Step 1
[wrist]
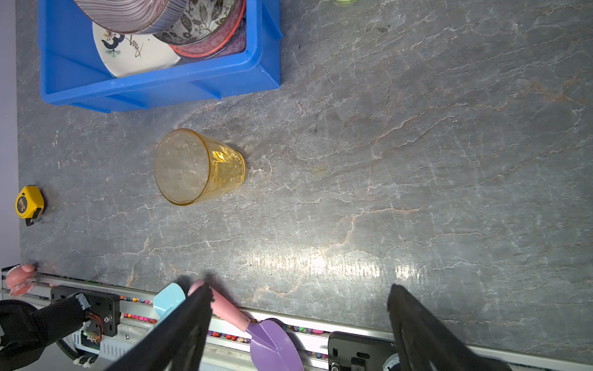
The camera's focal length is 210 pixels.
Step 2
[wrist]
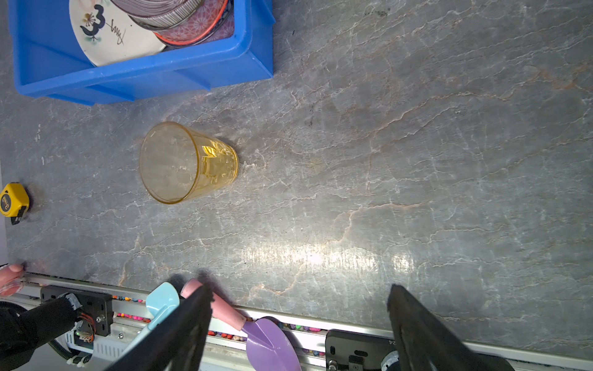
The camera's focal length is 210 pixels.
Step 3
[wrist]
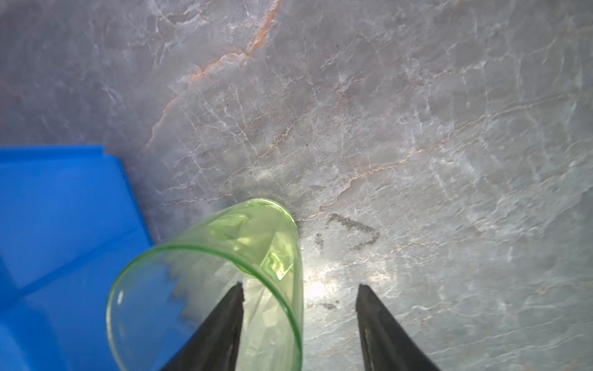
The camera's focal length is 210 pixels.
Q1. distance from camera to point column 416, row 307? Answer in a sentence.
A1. It's about 17.0 centimetres away.

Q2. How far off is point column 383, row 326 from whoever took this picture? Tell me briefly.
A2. Roughly 6.9 centimetres from the viewpoint.

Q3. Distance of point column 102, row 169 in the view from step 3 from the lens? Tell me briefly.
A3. Looks like 15.2 centimetres.

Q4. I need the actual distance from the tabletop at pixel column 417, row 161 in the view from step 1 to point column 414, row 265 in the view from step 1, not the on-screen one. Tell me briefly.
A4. approx 11.7 centimetres

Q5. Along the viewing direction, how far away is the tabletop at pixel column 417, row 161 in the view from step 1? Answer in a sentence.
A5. It's roughly 25.0 centimetres from the lens.

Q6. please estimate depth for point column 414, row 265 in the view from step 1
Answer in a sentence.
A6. It's 25.1 centimetres away.

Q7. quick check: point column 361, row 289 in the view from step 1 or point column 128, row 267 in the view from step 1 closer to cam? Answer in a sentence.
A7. Point column 361, row 289 in the view from step 1 is closer.

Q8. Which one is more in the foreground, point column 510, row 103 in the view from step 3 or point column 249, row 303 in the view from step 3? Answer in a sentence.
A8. Point column 249, row 303 in the view from step 3 sits closer.

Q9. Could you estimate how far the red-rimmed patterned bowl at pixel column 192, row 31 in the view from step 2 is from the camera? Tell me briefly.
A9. Looks like 20.0 centimetres.

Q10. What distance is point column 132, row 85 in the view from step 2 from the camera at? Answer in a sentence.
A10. The depth is 28.9 centimetres.

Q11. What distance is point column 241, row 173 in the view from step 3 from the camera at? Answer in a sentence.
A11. The camera is 16.4 centimetres from point column 241, row 173 in the view from step 3.

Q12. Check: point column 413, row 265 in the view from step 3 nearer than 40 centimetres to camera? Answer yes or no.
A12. yes

